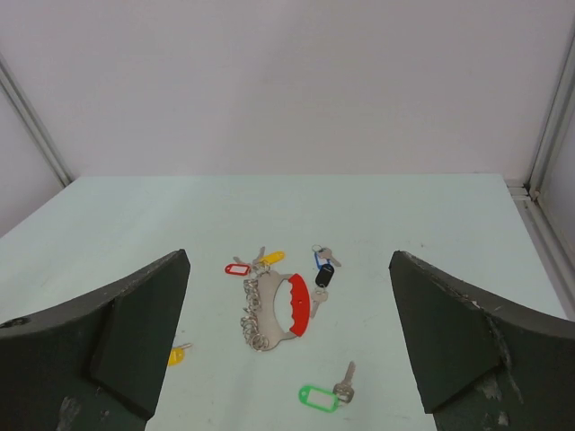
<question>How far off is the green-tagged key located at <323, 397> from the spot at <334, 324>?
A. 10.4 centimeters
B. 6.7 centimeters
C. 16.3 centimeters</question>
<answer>A</answer>
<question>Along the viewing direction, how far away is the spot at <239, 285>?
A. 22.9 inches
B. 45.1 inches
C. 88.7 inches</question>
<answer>A</answer>
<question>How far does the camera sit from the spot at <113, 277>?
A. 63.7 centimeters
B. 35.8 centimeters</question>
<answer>A</answer>
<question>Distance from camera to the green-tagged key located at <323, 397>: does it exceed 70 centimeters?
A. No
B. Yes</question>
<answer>A</answer>
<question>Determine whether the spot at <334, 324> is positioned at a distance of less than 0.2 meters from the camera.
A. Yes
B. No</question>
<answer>B</answer>
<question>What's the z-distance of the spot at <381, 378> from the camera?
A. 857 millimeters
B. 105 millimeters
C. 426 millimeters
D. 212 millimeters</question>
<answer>C</answer>
